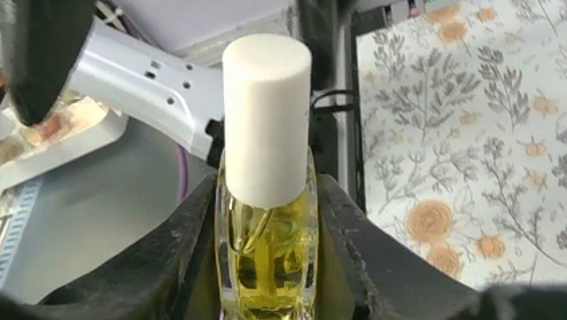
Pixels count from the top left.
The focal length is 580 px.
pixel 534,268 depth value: 43.4 cm
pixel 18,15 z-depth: 10.8 cm
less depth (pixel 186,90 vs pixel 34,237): pixel 186,90
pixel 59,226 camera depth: 74.3 cm
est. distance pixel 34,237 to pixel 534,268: 60.2 cm
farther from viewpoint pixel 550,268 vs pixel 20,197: pixel 20,197
